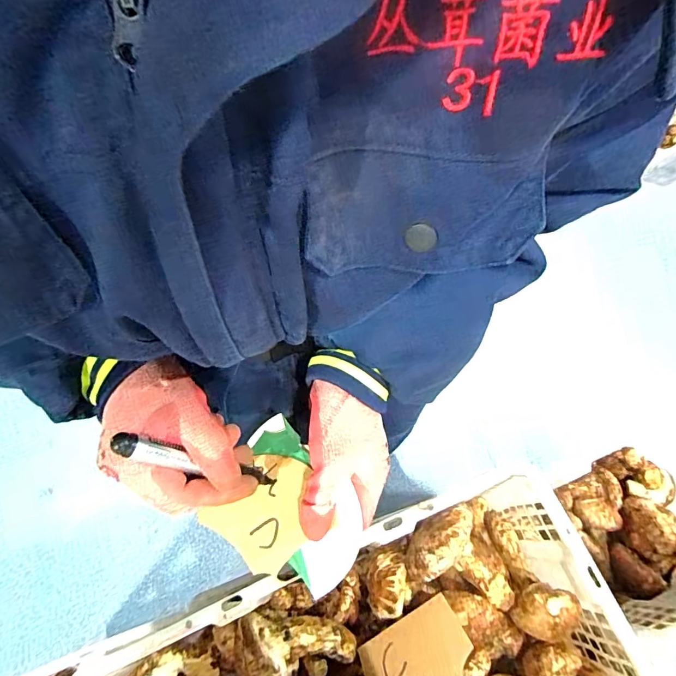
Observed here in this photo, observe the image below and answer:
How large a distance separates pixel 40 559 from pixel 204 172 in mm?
1470

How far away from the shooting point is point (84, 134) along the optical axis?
0.14 metres

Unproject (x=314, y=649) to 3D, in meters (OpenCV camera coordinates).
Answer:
(-0.021, 0.282, 0.393)

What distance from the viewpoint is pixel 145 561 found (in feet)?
3.85

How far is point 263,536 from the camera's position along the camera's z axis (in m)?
0.33

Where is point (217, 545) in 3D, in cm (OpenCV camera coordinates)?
(-33.5, 58.0, 120.8)

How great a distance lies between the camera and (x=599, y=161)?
10.66 inches

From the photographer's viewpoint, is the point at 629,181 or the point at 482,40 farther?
the point at 629,181

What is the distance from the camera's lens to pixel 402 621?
1.346ft

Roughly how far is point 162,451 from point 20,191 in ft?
0.54

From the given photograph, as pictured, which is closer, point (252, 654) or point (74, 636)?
point (252, 654)

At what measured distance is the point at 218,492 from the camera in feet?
0.93

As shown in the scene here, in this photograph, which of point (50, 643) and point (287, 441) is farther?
point (50, 643)

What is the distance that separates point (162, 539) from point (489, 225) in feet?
4.25

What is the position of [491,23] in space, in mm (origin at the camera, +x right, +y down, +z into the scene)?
(48, -99, 136)

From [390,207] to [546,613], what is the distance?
408 millimetres

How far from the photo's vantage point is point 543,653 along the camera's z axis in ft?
1.31

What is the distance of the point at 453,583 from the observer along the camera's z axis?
1.484 feet

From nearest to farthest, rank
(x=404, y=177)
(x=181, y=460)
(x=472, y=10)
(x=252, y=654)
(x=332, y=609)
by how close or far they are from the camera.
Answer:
(x=472, y=10) → (x=404, y=177) → (x=181, y=460) → (x=252, y=654) → (x=332, y=609)

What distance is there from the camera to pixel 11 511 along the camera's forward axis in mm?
1229

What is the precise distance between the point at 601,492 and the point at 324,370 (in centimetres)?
52.5

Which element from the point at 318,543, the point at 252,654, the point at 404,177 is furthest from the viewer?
the point at 252,654

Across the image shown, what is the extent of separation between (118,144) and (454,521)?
1.388ft
